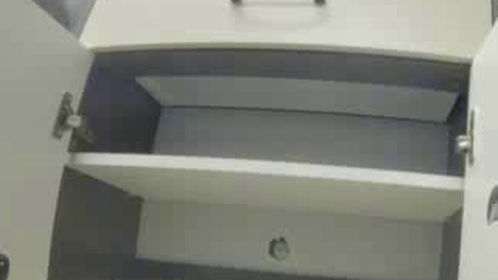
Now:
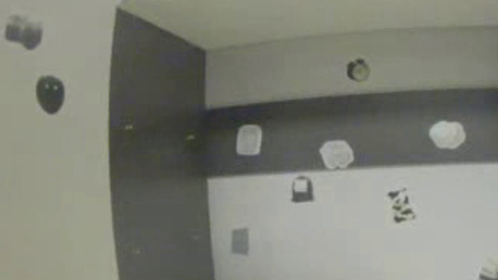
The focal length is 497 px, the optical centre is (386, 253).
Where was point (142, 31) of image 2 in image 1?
[85, 188]
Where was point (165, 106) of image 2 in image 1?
[98, 252]
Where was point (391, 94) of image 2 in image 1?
[306, 276]
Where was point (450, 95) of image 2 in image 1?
out of view
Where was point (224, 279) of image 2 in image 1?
out of view
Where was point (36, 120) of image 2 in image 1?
out of view
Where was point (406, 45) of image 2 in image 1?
[327, 228]
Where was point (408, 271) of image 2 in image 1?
out of view
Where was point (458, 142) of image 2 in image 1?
out of view
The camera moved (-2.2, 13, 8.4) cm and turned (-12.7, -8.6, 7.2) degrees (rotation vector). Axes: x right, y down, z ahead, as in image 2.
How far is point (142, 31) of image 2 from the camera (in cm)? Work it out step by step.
Same point in image 1: (85, 188)
Lens distortion: too large to triangulate
Depth by eye ≈ 49.5 cm
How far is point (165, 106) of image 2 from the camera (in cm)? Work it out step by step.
Same point in image 1: (98, 252)
Lens distortion: too large to triangulate
Depth by eye ≈ 57.1 cm
